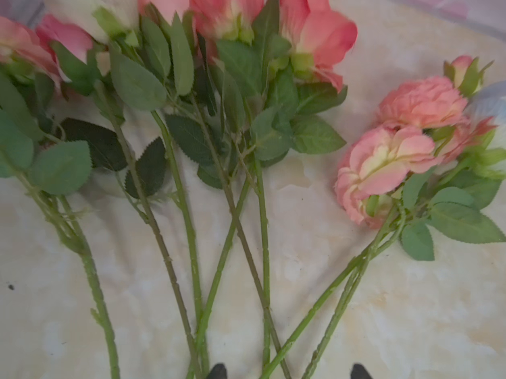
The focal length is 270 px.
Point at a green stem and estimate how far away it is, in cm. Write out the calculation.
Pixel: (98, 85)
Endpoints: (101, 82), (197, 359)
Apparent span = sqrt((197 - 101)^2 + (359 - 82)^2) = 293 px
Real span: about 21.4 cm
Distance = focal length * real span / apparent span = 270 * 21.4 / 293 = 19.7 cm
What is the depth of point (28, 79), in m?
0.197
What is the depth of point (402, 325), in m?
0.217
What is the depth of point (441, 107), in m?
0.201
